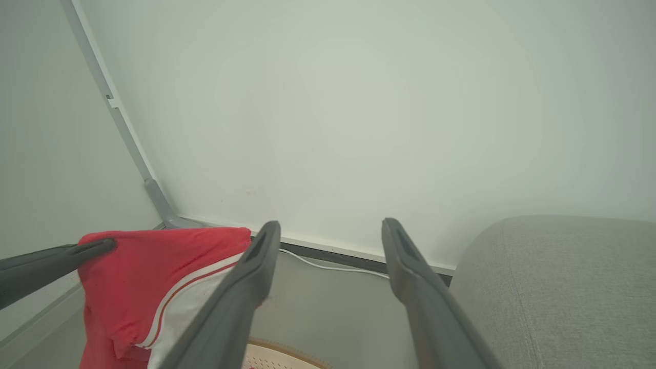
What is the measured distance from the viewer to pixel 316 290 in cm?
70.5

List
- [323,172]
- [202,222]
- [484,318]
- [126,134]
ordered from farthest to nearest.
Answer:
[202,222]
[126,134]
[323,172]
[484,318]

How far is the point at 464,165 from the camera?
0.50 meters

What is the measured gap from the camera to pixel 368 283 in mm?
715

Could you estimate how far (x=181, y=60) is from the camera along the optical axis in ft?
1.95

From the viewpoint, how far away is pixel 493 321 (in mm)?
275

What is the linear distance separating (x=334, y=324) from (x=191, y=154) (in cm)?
63.4

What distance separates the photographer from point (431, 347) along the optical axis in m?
0.06

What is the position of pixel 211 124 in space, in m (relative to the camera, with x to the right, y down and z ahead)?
(-0.307, -0.212, 0.669)

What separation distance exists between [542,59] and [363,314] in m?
0.61

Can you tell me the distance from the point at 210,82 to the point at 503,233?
0.68 metres

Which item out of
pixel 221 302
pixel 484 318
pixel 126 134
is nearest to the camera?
pixel 221 302

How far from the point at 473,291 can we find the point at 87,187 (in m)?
0.95

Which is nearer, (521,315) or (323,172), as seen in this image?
(521,315)

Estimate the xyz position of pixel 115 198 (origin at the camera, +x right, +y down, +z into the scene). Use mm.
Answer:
(-650, -15, 759)

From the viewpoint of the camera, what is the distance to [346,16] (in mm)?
432

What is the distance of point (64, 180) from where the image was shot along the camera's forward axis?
63.5 centimetres

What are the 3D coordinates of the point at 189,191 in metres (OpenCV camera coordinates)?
(-0.475, -0.042, 0.866)

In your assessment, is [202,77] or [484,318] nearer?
[484,318]

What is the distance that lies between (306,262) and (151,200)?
0.58m

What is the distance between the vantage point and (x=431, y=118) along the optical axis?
476 mm

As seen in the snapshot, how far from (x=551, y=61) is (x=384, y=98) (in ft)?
0.86
